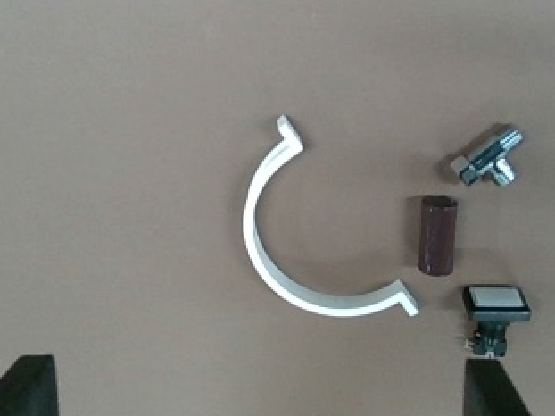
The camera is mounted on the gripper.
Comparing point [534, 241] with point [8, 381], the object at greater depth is point [534, 241].
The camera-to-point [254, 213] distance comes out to 58.3 cm.
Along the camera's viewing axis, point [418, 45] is 52.9 cm out.
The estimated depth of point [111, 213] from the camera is 58.8 cm.
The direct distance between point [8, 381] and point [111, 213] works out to 44.8 cm.
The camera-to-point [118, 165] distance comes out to 57.3 cm.
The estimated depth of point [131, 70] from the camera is 54.5 cm.
